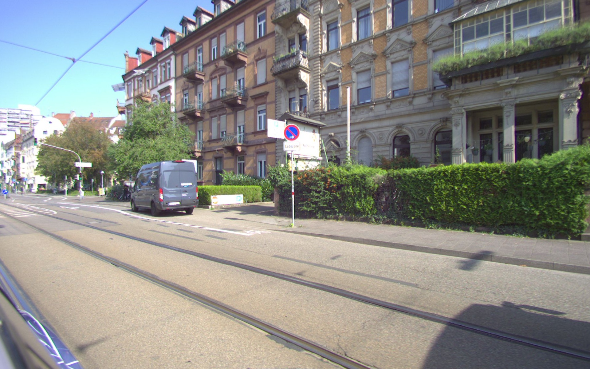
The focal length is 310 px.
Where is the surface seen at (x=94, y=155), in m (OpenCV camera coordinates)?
(-32.78, -4.57, 51.17)

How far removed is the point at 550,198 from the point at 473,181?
5.72 ft

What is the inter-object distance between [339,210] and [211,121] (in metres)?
20.1

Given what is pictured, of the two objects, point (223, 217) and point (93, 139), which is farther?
point (93, 139)

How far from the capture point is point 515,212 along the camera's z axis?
8.25 m

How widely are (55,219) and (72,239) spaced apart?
8.00 meters

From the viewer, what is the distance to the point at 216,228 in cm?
1110

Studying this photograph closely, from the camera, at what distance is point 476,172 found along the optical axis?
29.3 feet

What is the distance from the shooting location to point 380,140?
17.3 metres

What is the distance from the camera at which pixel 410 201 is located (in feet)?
33.9

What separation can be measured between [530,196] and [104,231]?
43.1 feet

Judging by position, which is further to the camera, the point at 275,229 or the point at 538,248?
the point at 275,229

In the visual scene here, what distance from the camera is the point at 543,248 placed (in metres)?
6.93

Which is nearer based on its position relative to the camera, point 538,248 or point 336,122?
point 538,248

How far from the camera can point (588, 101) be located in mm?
11640

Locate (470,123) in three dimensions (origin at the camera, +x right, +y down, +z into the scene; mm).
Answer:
(8231, -2647, 13974)

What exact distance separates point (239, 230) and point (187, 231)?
5.78 ft

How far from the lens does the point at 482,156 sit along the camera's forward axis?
1430 centimetres

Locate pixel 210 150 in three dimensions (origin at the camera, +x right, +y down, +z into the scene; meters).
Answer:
(-7.33, -2.94, 28.03)

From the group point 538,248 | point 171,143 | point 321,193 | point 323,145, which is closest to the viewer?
point 538,248

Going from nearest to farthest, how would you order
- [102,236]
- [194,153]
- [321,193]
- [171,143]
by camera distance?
[102,236] → [321,193] → [171,143] → [194,153]

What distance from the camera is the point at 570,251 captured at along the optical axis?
651 centimetres

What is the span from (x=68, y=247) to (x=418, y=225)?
1007 cm
